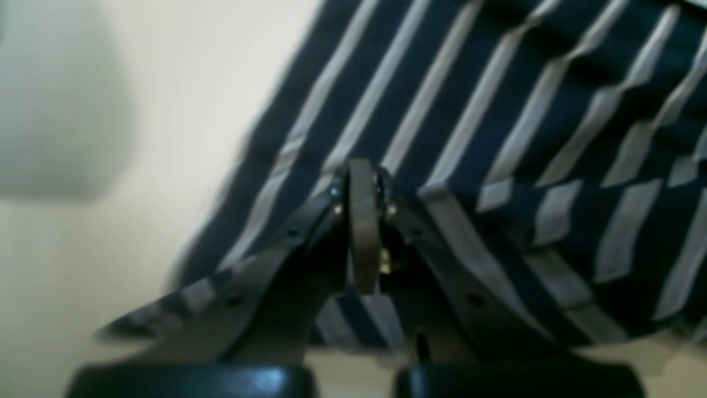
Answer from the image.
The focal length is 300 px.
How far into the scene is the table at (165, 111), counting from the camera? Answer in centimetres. 17.2 centimetres
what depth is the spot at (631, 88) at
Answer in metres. 0.136 metres
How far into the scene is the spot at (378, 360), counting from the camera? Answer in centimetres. 14.5 centimetres
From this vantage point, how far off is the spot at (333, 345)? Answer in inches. 5.9 inches
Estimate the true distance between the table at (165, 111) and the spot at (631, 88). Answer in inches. 9.4 inches
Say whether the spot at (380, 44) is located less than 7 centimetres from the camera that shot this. no
